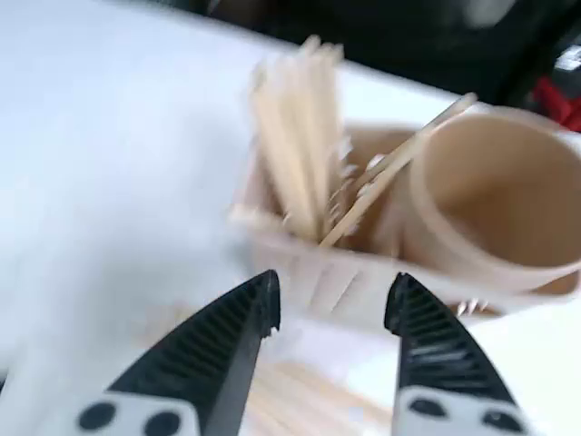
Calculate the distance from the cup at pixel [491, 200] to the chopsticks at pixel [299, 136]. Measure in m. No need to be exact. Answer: 0.11
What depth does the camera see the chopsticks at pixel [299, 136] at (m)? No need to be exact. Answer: 0.19
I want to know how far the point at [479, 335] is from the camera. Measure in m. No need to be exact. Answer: 0.31
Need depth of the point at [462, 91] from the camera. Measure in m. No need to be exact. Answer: 0.66
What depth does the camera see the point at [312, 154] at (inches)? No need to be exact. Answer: 8
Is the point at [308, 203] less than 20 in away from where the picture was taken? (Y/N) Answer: Y
